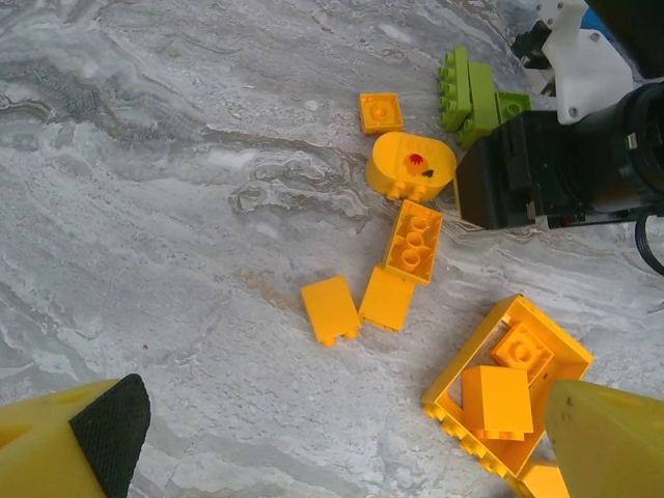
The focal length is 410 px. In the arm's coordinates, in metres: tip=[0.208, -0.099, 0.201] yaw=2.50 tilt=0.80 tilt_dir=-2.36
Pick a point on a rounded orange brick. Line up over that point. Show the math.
Rounded orange brick: at (412, 165)
Spot straight below the gripper: (300, 397)
Error right in the image ≈ 0.073 m
Error up in the image ≈ 0.159 m
Image right, in the arm's axes = (cos(yaw), sin(yaw)) = (cos(2.50), sin(2.50)) = (-0.801, 0.598)
Image up, in the arm's axes = (-sin(yaw), cos(yaw)) = (-0.598, -0.801)
Move = error right × image right + error up × image up = 0.073 × (-0.801, 0.598) + 0.159 × (-0.598, -0.801) = (-0.154, -0.084) m
Target = tip + move = (0.208, -0.099) + (-0.154, -0.084) = (0.054, -0.183) m
Distance to move = √((-0.154)² + (-0.084)²) = 0.175 m
Lined up to begin with (within 0.02 m)? 0.175 ≥ 0.02, so no
